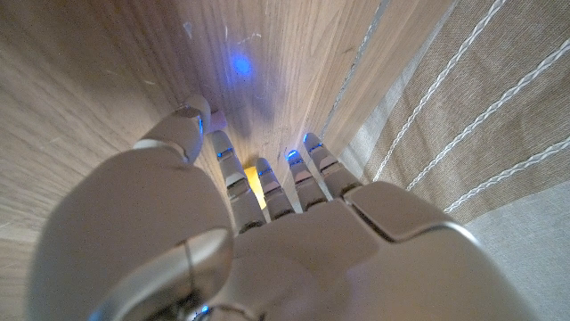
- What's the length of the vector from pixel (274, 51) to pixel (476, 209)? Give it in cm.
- Around 61.7 cm.
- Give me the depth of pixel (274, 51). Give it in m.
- Around 0.155 m.
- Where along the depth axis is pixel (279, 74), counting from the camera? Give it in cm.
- Around 17.9 cm.
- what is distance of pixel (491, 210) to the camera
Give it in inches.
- Around 18.4 in.
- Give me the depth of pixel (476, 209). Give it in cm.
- Around 49.0 cm.
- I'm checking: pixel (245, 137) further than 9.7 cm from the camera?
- Yes.
